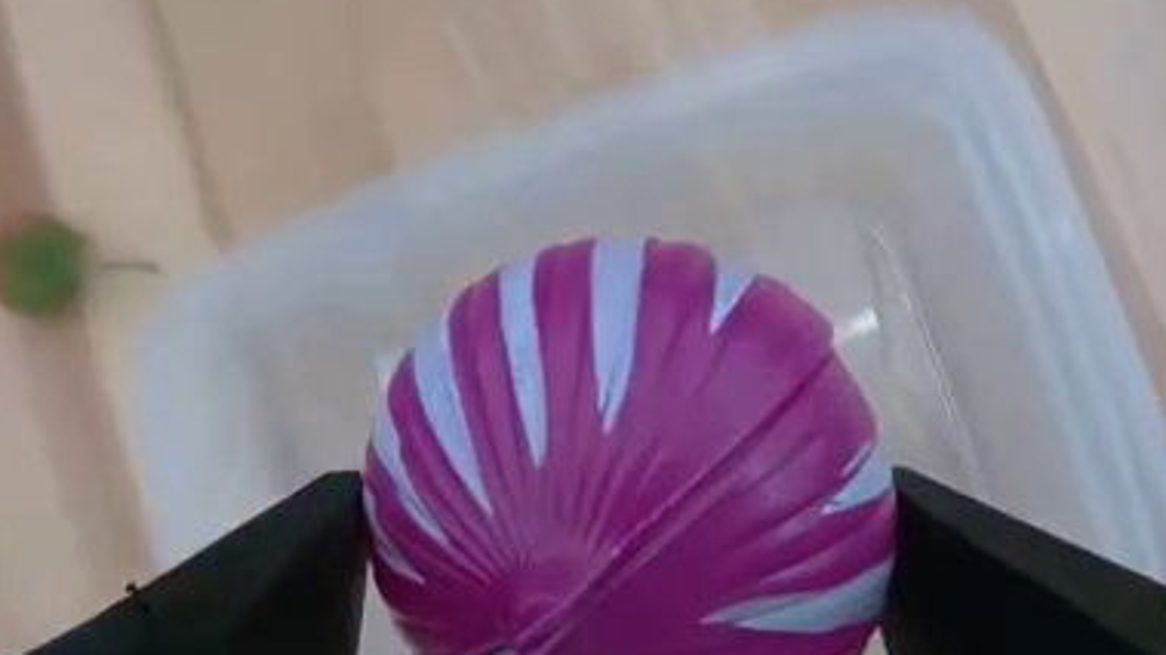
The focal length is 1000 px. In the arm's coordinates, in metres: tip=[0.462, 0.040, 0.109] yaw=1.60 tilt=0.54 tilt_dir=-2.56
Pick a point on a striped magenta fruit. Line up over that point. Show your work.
Striped magenta fruit: at (632, 505)
Spot straight below the gripper: (613, 511)
Gap right in the image ≈ 0.007 m
Gap up in the image ≈ 0.002 m
Image right, in the arm's axes = (cos(yaw), sin(yaw)) = (cos(1.60), sin(1.60)) = (-0.029, 1.000)
Image up, in the arm's axes = (-sin(yaw), cos(yaw)) = (-1.000, -0.029)
Move = gap right × image right + gap up × image up = 0.007 × (-0.029, 1.000) + 0.002 × (-1.000, -0.029) = (-0.002, 0.007) m
New position = tip + move = (0.462, 0.040) + (-0.002, 0.007) = (0.460, 0.047) m
Length of the move = √((-0.002)² + 0.007²) = 0.007 m
Lined up already (within 0.02 m)? 0.007 < 0.02, so yes
